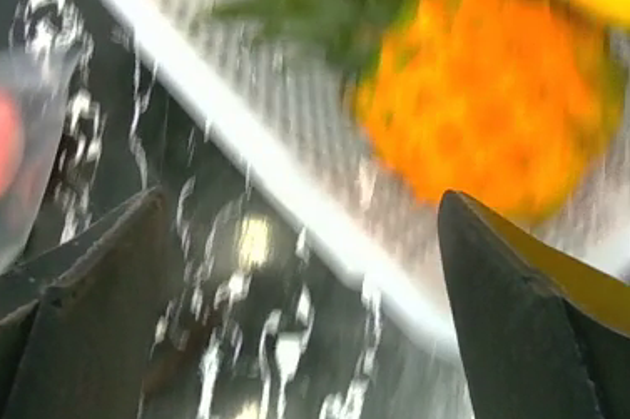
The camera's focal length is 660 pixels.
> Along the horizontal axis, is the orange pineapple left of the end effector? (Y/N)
N
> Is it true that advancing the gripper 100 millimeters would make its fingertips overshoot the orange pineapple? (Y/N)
Y
